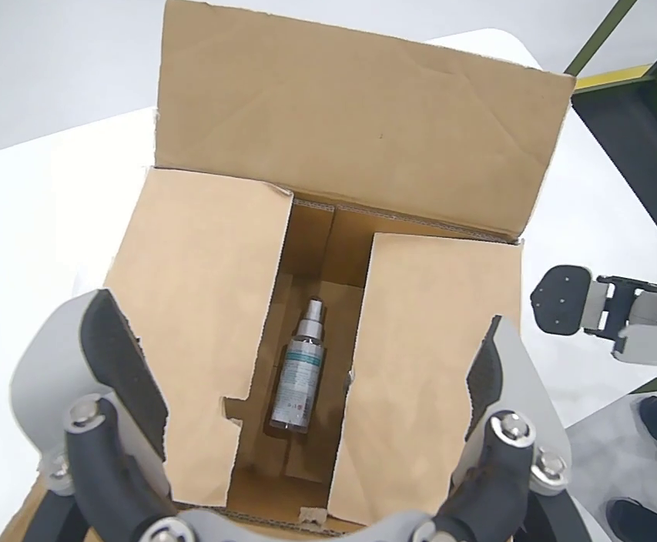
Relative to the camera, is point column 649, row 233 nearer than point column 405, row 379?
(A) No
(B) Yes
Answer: A
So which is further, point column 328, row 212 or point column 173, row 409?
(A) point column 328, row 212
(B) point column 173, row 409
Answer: A
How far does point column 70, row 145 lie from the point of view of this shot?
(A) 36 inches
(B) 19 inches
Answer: B
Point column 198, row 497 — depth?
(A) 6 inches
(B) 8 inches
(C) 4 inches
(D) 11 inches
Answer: B
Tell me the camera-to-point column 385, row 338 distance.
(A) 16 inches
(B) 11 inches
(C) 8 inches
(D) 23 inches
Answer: B
